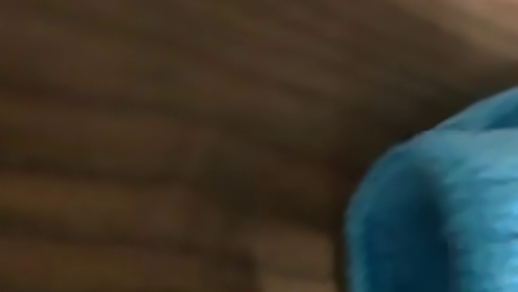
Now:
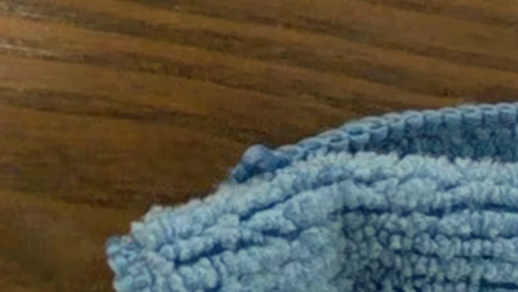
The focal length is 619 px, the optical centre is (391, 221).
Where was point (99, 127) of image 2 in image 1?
[281, 96]
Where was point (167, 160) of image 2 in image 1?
[317, 125]
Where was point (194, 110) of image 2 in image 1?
[338, 94]
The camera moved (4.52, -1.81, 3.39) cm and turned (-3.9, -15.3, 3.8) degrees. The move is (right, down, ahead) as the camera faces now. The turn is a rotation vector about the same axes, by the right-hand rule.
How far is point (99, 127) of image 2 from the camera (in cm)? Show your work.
Same point in image 1: (281, 96)
Lens distortion: small
Without the rotation = (281, 96) rotated by (3.9, 15.3, -3.8) degrees = (438, 55)
Shift in x = 438 - 99 = 339 px
Pixels from centre = 438 - 391 = 47 px
Depth = (focal length * move right - pixels from centre * move ahead) / shift = (619 * 4.52 - 47 * 3.39) / 339 = (2797.88 - 159.33) / 339 = 2638.55 / 339 = 7.8 cm
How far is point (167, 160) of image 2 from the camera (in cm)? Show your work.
Same point in image 1: (317, 125)
Lens distortion: small
Without the rotation = (317, 125) rotated by (3.9, 15.3, -3.8) degrees = (476, 80)
Shift in x = 476 - 167 = 309 px
Pixels from centre = 476 - 391 = 85 px
Depth = (focal length * move right - pixels from centre * move ahead) / shift = (619 * 4.52 - 85 * 3.39) / 309 = (2797.88 - 288.15) / 309 = 2509.73 / 309 = 8.1 cm
